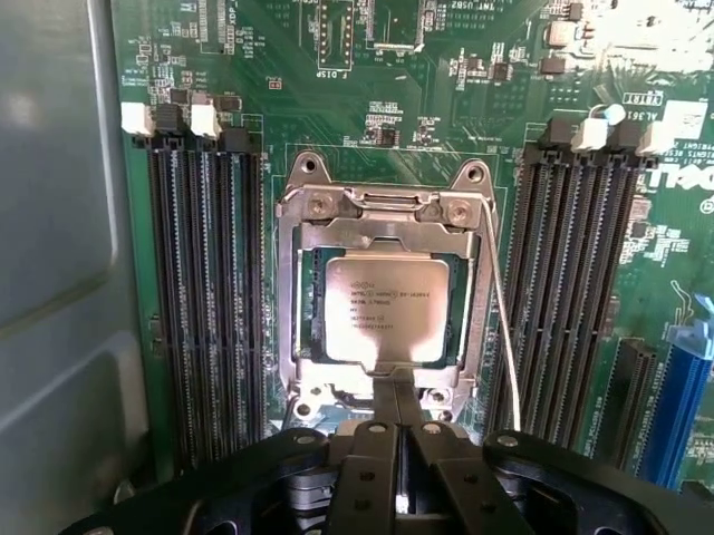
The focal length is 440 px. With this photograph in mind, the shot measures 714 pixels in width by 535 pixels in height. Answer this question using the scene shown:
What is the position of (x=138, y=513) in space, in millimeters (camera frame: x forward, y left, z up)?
(75, 38, -42)

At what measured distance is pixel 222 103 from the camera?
0.142 metres

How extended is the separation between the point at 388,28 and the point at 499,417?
14.5cm

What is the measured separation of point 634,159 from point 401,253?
0.254ft

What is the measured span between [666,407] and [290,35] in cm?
19.2

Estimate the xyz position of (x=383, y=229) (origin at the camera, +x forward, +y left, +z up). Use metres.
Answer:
(0.146, -0.009, 0.014)

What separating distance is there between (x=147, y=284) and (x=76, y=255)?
3.1 centimetres

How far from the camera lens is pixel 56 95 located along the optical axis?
11.7 centimetres

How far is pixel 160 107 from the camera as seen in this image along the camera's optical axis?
12.6 centimetres

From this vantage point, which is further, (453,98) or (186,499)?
(453,98)

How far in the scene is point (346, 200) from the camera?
14.6 centimetres

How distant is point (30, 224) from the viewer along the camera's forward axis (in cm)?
11.1

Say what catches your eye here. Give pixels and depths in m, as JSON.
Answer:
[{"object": "board", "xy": [446, 100], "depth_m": 0.141}]

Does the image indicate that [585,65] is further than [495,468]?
Yes

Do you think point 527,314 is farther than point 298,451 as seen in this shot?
Yes

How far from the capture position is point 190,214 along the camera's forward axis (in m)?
0.149

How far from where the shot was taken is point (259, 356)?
167mm

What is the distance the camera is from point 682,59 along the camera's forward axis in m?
0.137
